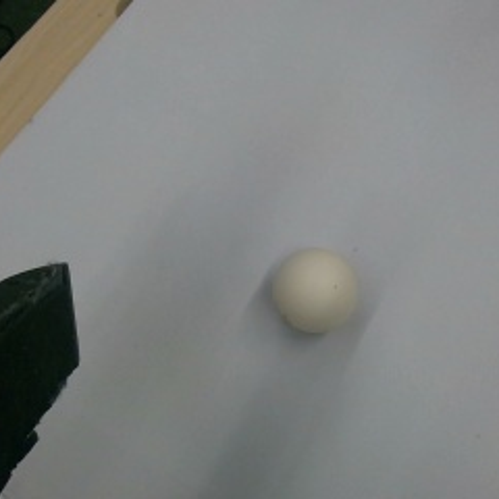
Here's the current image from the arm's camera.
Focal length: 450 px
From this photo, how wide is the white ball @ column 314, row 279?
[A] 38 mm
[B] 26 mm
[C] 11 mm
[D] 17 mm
A
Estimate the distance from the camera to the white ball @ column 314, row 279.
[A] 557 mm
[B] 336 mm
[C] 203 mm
C
